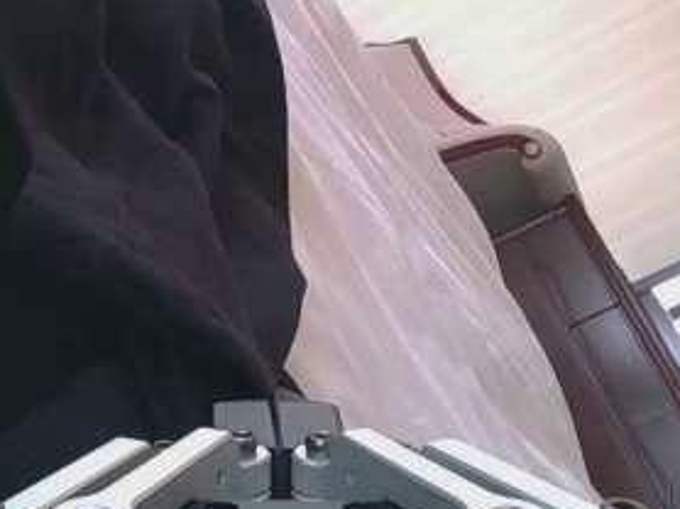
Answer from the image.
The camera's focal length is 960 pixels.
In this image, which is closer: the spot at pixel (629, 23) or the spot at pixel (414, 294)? the spot at pixel (414, 294)
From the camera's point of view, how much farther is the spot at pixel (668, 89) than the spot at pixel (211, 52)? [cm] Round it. 341 cm
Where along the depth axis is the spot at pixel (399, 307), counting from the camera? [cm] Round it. 63 cm
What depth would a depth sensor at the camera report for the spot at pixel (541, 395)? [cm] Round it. 120 cm
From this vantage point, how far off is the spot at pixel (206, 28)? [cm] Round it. 40 cm
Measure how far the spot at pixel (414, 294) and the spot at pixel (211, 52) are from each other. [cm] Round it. 31 cm
